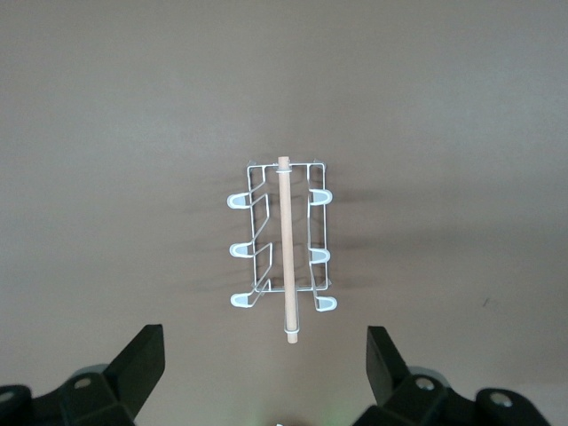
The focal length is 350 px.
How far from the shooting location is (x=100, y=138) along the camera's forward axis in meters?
0.60

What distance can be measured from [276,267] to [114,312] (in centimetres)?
32.3

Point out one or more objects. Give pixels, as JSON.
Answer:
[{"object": "cup holder", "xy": [282, 248]}]

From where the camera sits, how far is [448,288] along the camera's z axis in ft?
2.08

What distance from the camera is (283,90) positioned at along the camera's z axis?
1.904 ft

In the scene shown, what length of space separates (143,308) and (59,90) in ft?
1.36

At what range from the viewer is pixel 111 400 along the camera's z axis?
0.343 feet

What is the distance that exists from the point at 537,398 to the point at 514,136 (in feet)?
1.68

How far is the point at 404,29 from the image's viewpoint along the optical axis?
1.841 ft

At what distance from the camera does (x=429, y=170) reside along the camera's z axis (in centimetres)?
59.8

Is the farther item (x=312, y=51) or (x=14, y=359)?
(x=14, y=359)

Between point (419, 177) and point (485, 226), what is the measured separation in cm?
15.2

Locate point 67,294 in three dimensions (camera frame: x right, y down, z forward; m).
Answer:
(-0.416, 0.147, 0.649)

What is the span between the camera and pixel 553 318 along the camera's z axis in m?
0.64

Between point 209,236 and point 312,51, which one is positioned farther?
point 209,236

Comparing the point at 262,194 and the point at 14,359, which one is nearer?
the point at 262,194

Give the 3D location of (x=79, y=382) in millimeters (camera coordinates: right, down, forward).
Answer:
(-66, 53, 109)

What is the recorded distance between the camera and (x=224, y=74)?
0.58 meters
